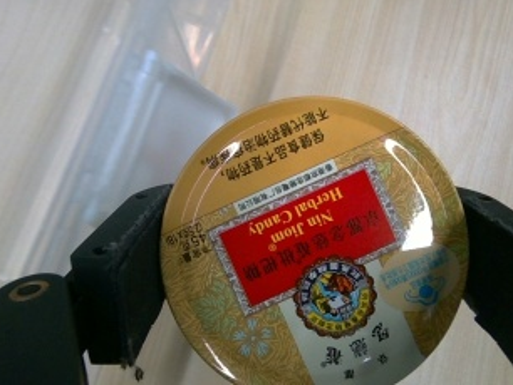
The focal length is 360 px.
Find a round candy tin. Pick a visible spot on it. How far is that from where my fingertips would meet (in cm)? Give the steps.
Where the fingertips would meet: pixel (308, 205), depth: about 11.2 cm
Round candy tin: pixel (316, 231), depth: about 7.7 cm
Forward = object depth - fingertip depth = 7.7 - 11.2 = -3.5 cm
Right of the fingertips: about -0.2 cm
Down from the fingertips: about 0.4 cm
Distance = sqrt(forward^2 + right^2 + down^2) = sqrt((-3.5)^2 + (-0.2)^2 + 0.4^2) = 3.5 cm
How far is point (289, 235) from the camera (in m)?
0.076
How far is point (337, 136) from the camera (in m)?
0.078
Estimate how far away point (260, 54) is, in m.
0.234
